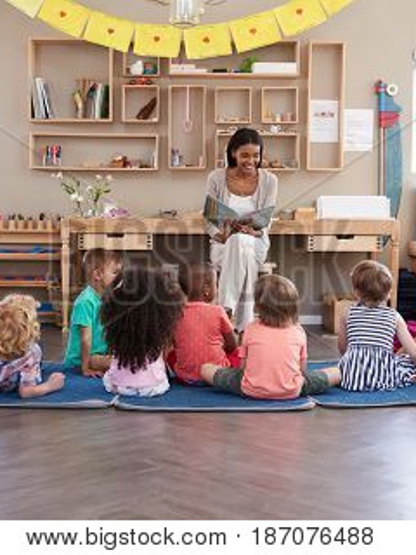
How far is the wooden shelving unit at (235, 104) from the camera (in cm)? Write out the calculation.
Edges: (239, 86), (239, 126)
Real size ≈ 30.5 cm
Apparent size = 126 - 86 = 40 px
Focal length ≈ 820 px
Depth = focal length * real size / apparent size = 820 * 30.5 / 40 = 625.2 cm
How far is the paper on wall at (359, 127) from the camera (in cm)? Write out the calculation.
Edges: (359, 108), (359, 152)
Real size ≈ 34.0 cm
Apparent size = 152 - 108 = 44 px
Depth = focal length * real size / apparent size = 820 * 34.0 / 44 = 633.6 cm
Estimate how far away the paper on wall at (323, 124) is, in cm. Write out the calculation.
Edges: (323, 100), (323, 143)
Real size ≈ 33.5 cm
Apparent size = 143 - 100 = 43 px
Depth = focal length * real size / apparent size = 820 * 33.5 / 43 = 638.8 cm
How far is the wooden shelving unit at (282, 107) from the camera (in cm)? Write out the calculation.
Edges: (260, 105), (298, 105)
Real size ≈ 29.7 cm
Apparent size = 298 - 260 = 38 px
Depth = focal length * real size / apparent size = 820 * 29.7 / 38 = 640.9 cm
